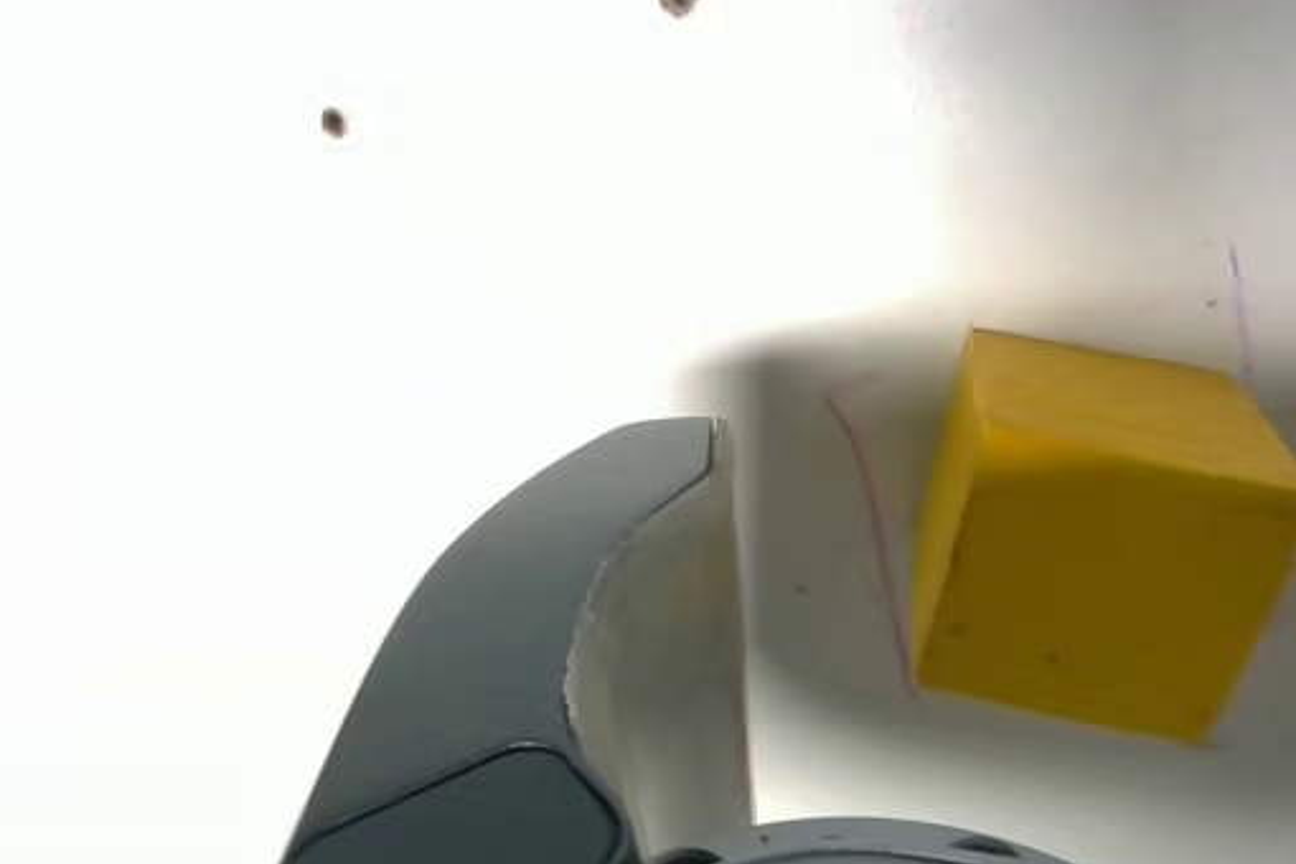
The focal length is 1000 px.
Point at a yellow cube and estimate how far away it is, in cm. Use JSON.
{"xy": [1116, 509], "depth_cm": 12.1}
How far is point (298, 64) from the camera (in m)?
0.149
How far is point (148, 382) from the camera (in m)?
0.182
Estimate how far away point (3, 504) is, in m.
0.202
